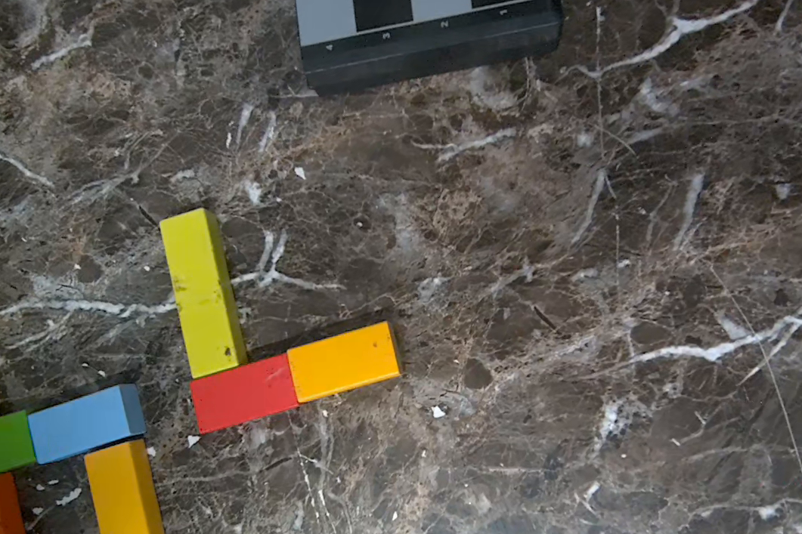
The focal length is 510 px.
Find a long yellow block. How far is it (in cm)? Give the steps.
Position in the image: (189, 232)
Opposite edges: (186, 213), (220, 371)
Span in pixels = sqrt((220 - 186)**2 + (371 - 213)**2) = 162 px
Physical span ~ 8.9 cm
Distance from the camera = focal length * physical span / span in pixels = 510 * 8.9 / 162 = 28.0 cm
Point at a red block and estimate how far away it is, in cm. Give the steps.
Position in the image: (249, 393)
Opposite edges: (195, 407), (292, 380)
Span in pixels = sqrt((292 - 195)**2 + (407 - 380)**2) = 101 px
Physical span ~ 5.8 cm
Distance from the camera = focal length * physical span / span in pixels = 510 * 5.8 / 101 = 29.3 cm
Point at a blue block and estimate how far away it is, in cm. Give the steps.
Position in the image: (93, 421)
Opposite edges: (33, 441), (140, 406)
Span in pixels = sqrt((140 - 33)**2 + (441 - 406)**2) = 113 px
Physical span ~ 6.4 cm
Distance from the camera = focal length * physical span / span in pixels = 510 * 6.4 / 113 = 28.9 cm
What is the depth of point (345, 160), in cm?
30.5
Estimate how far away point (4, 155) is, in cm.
32.4
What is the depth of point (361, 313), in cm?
30.1
